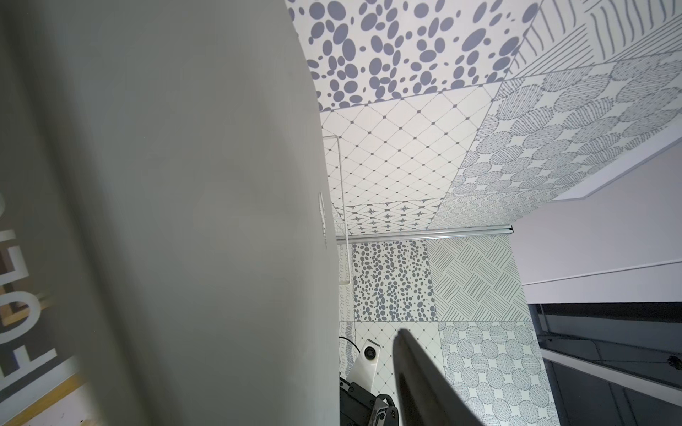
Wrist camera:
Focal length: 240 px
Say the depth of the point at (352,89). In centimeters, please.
35.0 cm
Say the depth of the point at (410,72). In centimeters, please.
32.7 cm
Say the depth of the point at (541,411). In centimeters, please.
80.6 cm
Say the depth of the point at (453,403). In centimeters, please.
6.0 cm
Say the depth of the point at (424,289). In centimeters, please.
101.3 cm
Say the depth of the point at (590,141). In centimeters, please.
46.8 cm
